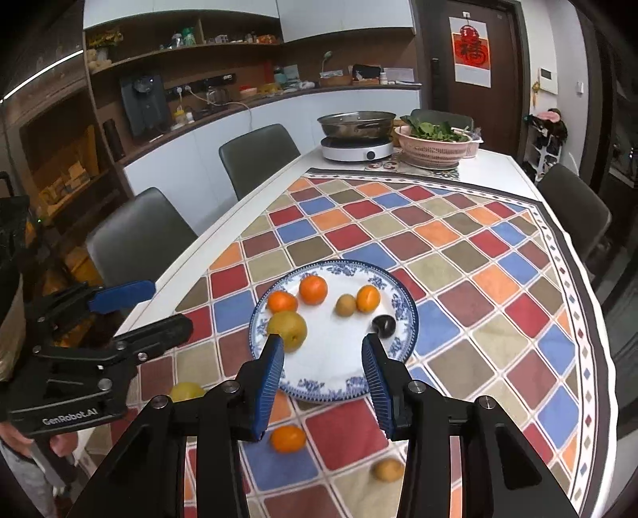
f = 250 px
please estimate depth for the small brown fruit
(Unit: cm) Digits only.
16.3
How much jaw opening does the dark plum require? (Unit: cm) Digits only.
3.0
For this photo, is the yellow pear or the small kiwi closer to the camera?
yellow pear
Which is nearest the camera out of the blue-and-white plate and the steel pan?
blue-and-white plate
